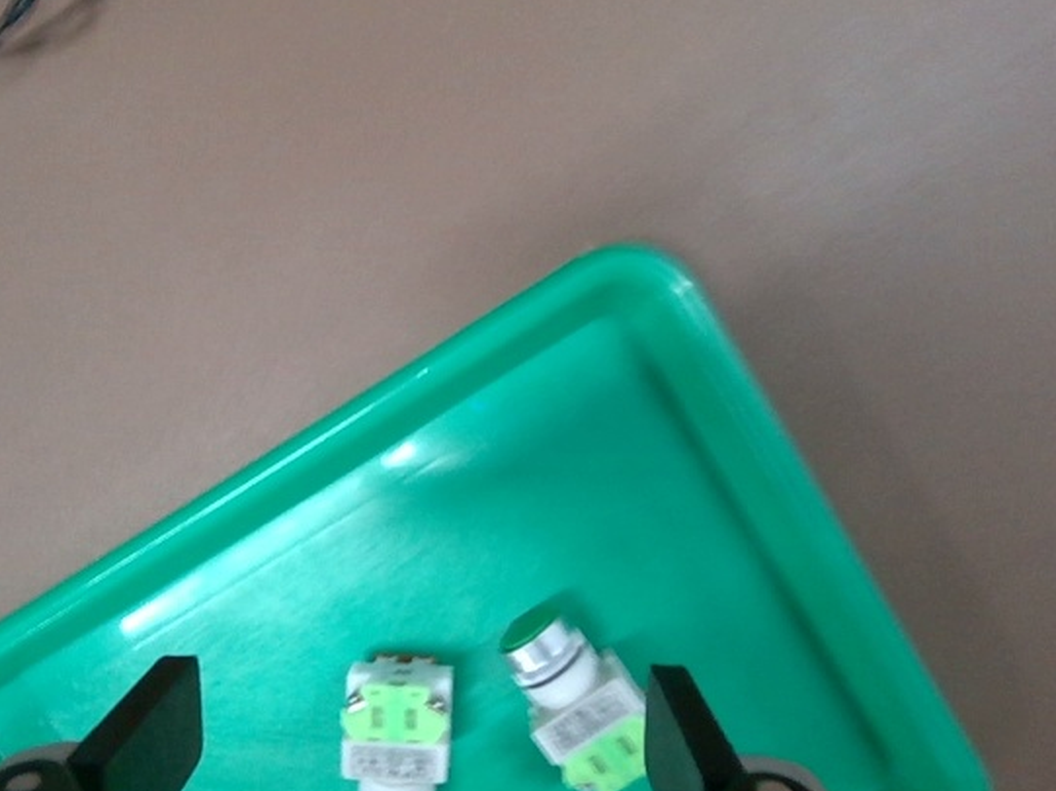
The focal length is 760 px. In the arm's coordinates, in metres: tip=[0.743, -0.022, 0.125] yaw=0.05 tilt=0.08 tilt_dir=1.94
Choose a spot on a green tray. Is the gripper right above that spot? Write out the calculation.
Green tray: pixel (586, 452)
Spot straight below the gripper: (455, 583)
Error right in the picture ≈ 0.049 m
Error up in the picture ≈ 0.049 m
Picture right, in the arm's axes = (cos(yaw), sin(yaw)) = (cos(0.05), sin(0.05)) = (0.999, 0.050)
Picture up, in the arm's axes = (-sin(yaw), cos(yaw)) = (-0.050, 0.999)
Move = error right · picture right + error up · picture up = 0.049 · (0.999, 0.050) + 0.049 · (-0.050, 0.999) = (0.047, 0.051) m
New position = tip + move = (0.743, -0.022) + (0.047, 0.051) = (0.790, 0.029) m
Distance to move = √(0.047² + 0.051²) = 0.069 m
Lined up (within 0.02 m)? 0.069 ≥ 0.02, so no
